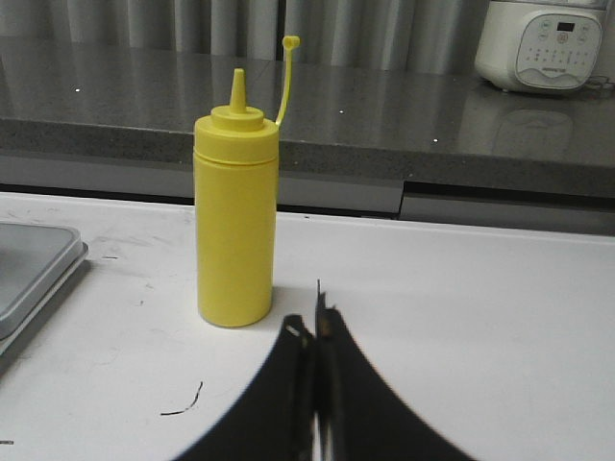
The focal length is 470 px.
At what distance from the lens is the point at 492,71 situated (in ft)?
3.145

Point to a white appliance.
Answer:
[543,43]

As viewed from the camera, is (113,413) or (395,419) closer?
(395,419)

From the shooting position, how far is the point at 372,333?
0.400 metres

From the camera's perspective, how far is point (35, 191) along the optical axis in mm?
599

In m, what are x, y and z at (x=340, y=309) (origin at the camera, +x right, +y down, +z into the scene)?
(0.033, 0.082, 0.428)

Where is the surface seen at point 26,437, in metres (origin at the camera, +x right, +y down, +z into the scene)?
(-0.169, 0.132, 0.289)

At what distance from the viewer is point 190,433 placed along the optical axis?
30.1cm

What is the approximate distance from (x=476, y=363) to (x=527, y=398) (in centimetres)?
4.3

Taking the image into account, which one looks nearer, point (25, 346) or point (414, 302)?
point (25, 346)

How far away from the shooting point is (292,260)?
0.498 meters

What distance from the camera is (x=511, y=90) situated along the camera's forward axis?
948mm

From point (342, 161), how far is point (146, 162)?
0.237 m

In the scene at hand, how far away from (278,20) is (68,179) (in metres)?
0.693

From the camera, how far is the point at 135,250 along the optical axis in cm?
49.3

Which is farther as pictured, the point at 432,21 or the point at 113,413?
the point at 432,21

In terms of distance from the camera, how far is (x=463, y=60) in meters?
1.149

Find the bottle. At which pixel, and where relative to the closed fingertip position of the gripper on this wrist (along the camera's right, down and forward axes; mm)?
(235,231), offset (-54, -23, 234)

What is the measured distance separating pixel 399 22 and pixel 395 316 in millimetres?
863
